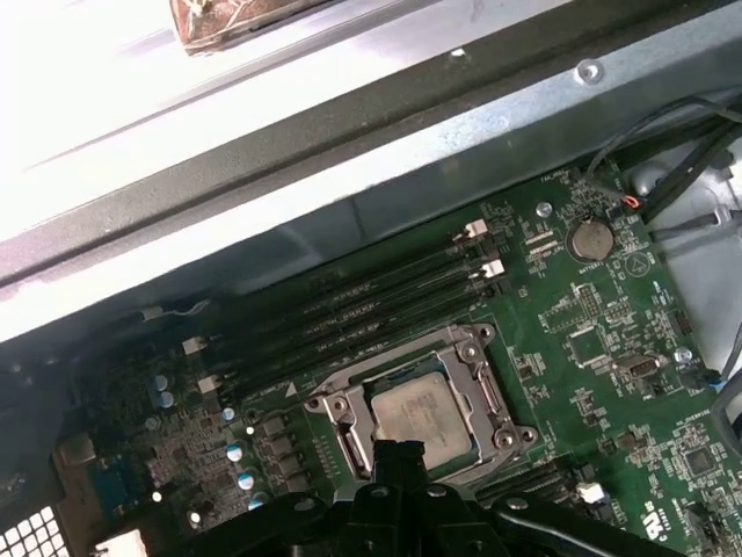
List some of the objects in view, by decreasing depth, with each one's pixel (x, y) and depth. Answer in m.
1. black cable: [702, 222], 0.245 m
2. black cable: [685, 174], 0.239 m
3. green motherboard: [536, 337], 0.232 m
4. black cable: [720, 109], 0.209 m
5. black cable: [733, 388], 0.201 m

